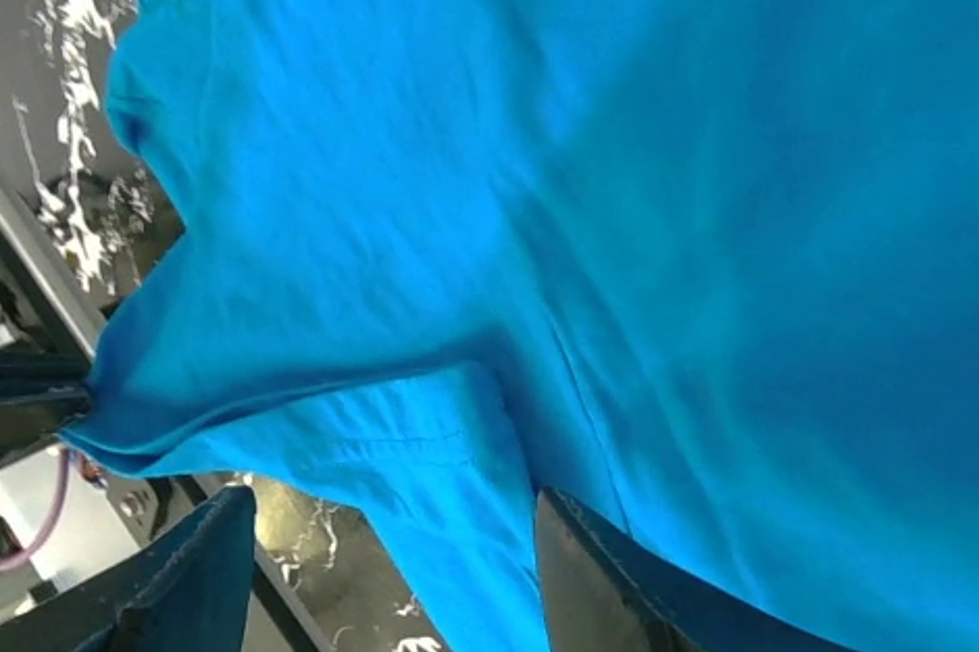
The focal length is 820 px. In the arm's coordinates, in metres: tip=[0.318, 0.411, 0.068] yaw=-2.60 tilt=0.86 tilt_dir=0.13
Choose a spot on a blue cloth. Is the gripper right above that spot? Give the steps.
Blue cloth: at (636, 196)
Spot straight below the gripper: (549, 402)
Offset right in the picture: about 0.016 m
Offset up in the picture: about 0.050 m
Picture right, in the arm's axes = (cos(yaw), sin(yaw)) = (cos(-2.60), sin(-2.60)) = (-0.857, -0.516)
Picture up, in the arm's axes = (-sin(yaw), cos(yaw)) = (0.516, -0.857)
Move = offset right * picture right + offset up * picture up = 0.016 * (-0.857, -0.516) + 0.050 * (0.516, -0.857) = (0.012, -0.051) m
Target = tip + move = (0.318, 0.411) + (0.012, -0.051) = (0.330, 0.360) m
Length of the move = sqrt(0.012^2 + (-0.051)^2) = 0.052 m
Lined up (within 0.02 m)? 0.052 >= 0.02, so no
